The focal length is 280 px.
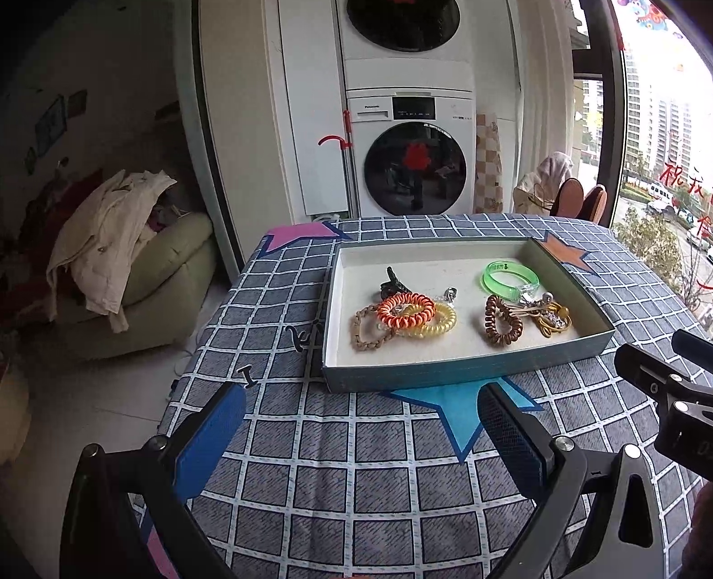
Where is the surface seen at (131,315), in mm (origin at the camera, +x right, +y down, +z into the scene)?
(-850, 86, 796)

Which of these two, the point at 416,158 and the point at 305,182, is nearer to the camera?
the point at 416,158

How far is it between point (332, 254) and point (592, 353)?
37.5 cm

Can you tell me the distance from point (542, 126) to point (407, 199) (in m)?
0.769

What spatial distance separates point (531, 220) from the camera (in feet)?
1.589

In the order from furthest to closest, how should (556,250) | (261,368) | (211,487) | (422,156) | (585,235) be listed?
(422,156), (585,235), (556,250), (261,368), (211,487)

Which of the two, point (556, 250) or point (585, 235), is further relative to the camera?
point (585, 235)

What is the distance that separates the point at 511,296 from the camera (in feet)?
0.945

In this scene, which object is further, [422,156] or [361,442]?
[422,156]

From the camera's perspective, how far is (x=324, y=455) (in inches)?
6.95

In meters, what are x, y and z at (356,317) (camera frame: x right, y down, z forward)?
(0.000, 0.029, 0.286)

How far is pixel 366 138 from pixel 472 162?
53.1 cm

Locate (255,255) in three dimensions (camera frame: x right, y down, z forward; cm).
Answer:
(-17.5, -5.9, 45.8)

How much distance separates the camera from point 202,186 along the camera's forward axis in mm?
967

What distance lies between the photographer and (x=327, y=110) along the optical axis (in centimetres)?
107.5

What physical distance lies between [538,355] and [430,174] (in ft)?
3.950

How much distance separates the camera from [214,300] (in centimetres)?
128.2

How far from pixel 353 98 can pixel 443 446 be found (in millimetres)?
1285

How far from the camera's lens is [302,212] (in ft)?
4.178

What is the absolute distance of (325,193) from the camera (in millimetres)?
1312

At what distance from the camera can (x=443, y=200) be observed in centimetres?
129.1

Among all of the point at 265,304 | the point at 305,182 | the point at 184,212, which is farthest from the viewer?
the point at 305,182

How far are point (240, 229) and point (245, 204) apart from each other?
11.7cm
